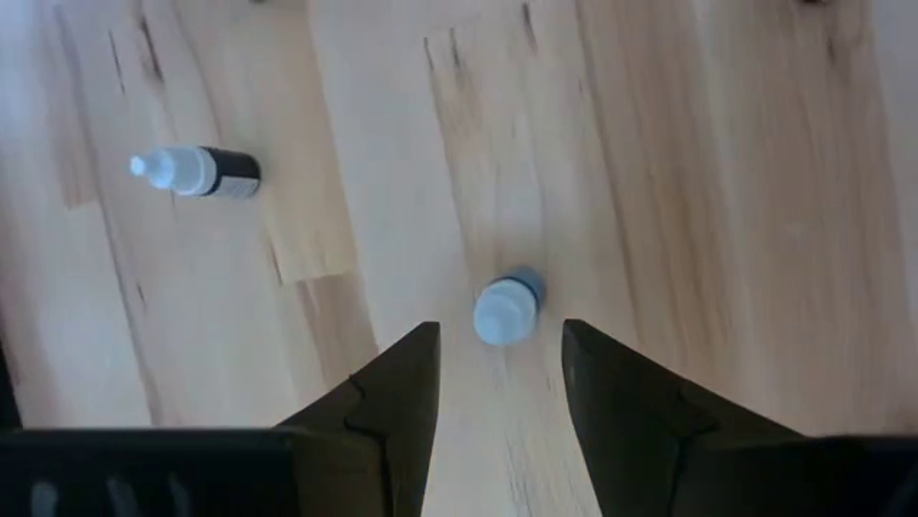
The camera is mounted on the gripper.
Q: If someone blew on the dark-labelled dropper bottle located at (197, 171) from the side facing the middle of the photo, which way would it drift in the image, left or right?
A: left
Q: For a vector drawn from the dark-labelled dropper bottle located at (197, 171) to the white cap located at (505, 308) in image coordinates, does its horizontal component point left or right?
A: right
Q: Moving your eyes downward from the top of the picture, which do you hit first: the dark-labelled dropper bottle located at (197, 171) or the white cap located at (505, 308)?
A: the dark-labelled dropper bottle
